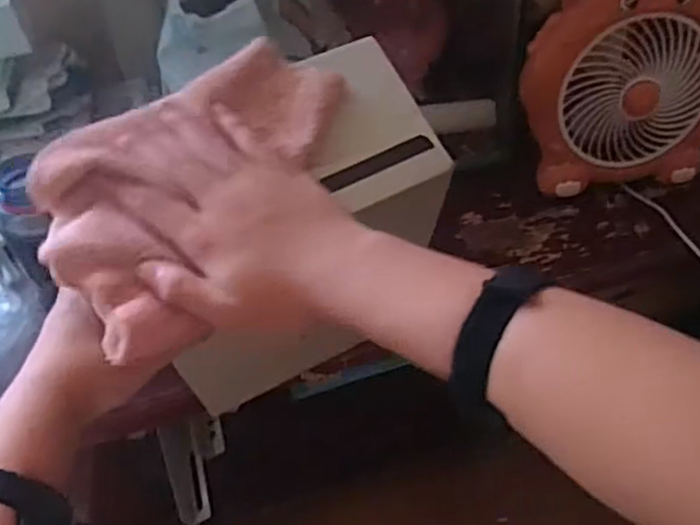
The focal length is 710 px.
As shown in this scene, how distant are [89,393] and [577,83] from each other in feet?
2.00

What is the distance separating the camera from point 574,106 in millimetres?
800

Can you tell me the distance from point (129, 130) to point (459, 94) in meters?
0.59

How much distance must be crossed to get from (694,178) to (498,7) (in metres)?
0.33

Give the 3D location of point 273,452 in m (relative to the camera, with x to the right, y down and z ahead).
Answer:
(-0.119, 0.298, 1.114)

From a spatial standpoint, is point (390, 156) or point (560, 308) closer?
point (560, 308)

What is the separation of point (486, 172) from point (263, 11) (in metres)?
0.33

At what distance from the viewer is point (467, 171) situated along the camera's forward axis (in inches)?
36.60

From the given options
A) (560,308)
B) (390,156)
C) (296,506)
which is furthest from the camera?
(296,506)

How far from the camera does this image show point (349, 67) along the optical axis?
49.5 centimetres

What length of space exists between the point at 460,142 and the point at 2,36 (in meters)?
0.56

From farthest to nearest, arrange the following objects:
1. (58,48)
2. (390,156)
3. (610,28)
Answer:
(58,48) > (610,28) > (390,156)

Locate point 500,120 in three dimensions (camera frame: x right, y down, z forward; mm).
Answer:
(191, -179, 895)

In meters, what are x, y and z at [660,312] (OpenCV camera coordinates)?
(0.479, 0.077, 1.055)

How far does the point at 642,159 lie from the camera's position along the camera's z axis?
0.82 meters

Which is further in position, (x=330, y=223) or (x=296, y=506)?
(x=296, y=506)

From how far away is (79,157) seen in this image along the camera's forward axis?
1.451 feet

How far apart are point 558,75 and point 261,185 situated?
0.46m

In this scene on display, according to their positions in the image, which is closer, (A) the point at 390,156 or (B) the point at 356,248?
(B) the point at 356,248

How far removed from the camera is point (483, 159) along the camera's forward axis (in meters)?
0.92

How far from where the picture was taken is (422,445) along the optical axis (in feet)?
3.60

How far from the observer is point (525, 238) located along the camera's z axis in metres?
0.82

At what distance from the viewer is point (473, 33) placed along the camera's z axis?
0.94m
